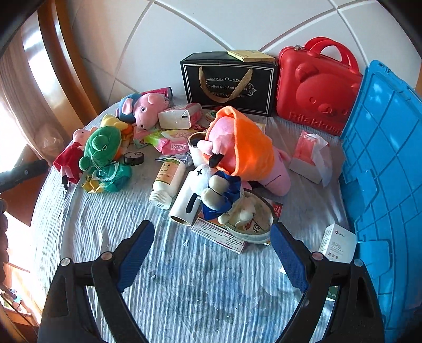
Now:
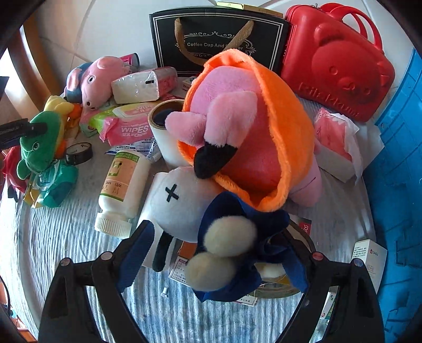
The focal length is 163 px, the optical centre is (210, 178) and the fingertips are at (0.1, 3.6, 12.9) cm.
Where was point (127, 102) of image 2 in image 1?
[169, 128]
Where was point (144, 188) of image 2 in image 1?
[181, 180]
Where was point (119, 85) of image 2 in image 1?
[164, 116]
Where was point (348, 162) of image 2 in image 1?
[315, 168]
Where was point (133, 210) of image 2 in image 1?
[174, 192]
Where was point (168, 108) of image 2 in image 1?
[198, 137]
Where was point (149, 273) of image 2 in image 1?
[178, 230]
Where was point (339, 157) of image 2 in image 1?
[308, 165]
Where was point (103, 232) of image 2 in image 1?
[155, 203]
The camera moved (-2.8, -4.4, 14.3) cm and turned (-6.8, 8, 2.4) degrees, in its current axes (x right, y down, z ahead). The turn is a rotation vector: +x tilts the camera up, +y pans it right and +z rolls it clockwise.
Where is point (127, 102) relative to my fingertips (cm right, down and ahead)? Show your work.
Match in image 1: (169, 128)
Lens distortion: too large to triangulate
Depth by eye ~ 23.1 cm
Right of the camera ~ -14.4 cm
Down from the camera ~ -13.0 cm
From the fingertips = (right, down, depth) - fingertips = (-14.4, -13.0, 23.1) - (0.1, 3.6, 12.9) = (-14.5, -16.6, 10.2) cm
Is that point where the fingertips would close? no
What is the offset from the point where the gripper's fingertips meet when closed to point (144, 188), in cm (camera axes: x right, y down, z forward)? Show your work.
Match in image 1: (181, 180)
Lens distortion: small
Without the rotation = (181, 180) rotated by (6.8, -8, -2.4) degrees = (156, 162)
Parallax in y = 162 - 188 = -26 px
Pixels from centre = 162 - 178 = -16 px
Depth = (focal length * move down - pixels from centre * move ahead) / parallax = (163 * (-4.4) - (-16) * 14.3) / (-26) = (-717.2 - (-228.8)) / (-26) = -488.4 / (-26) = 18.8 cm
Right of the camera ~ -8.2 cm
Down from the camera ~ 1.3 cm
From the fingertips = (right, down, depth) - fingertips = (-8.2, 1.3, 18.8) - (0.1, 3.6, 12.9) = (-8.3, -2.3, 5.9) cm
Is that point where the fingertips would close? no
